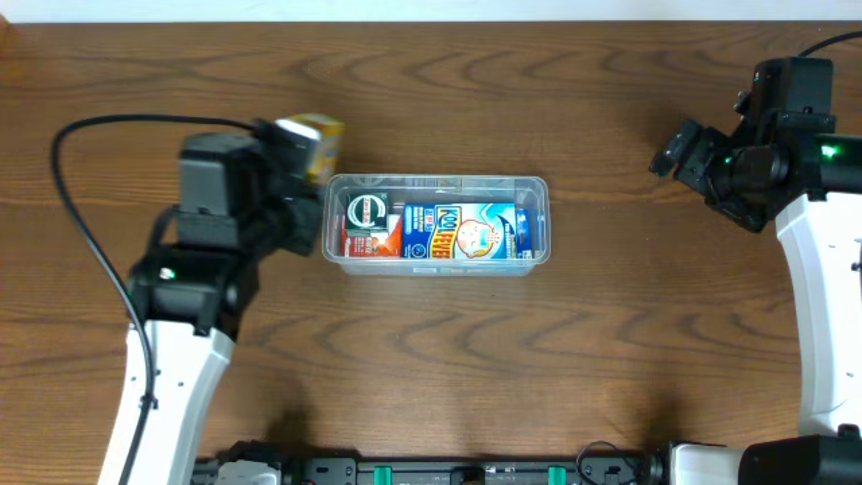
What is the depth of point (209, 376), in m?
0.462
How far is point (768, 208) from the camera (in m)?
0.509
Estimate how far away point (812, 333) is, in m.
0.447
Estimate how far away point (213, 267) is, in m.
0.467
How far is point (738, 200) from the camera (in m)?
0.611
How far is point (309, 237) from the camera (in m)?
0.628
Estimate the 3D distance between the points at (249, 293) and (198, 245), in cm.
5.8
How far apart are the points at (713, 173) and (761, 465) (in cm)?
29.8
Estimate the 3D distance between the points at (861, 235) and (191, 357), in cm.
49.2
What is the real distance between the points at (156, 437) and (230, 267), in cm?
13.0
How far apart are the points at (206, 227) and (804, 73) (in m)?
0.518
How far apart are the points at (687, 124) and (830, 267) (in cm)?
26.9
